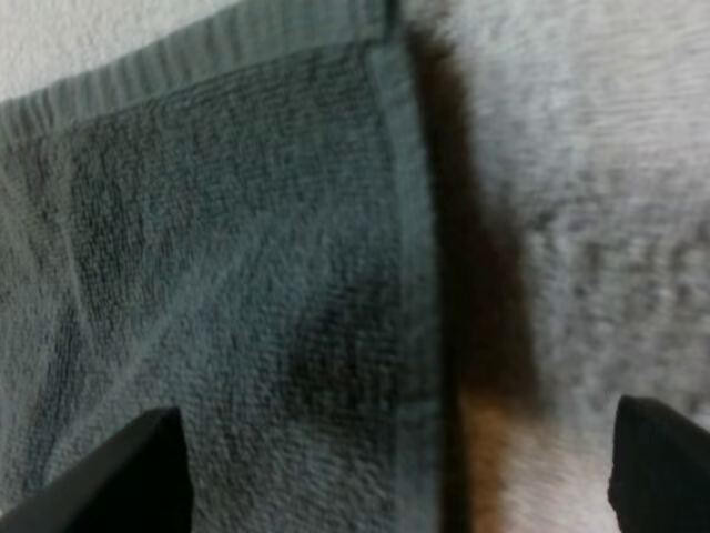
depth from camera for the point at <468, 103>
[inches] Answer: 5.4 inches.
What depth does the camera see the point at <393, 350> at (inches)? Answer: 5.2 inches.
Identify the one closer to the camera: the point at <351, 181> or the point at <129, 337>. Answer: The point at <351, 181>.
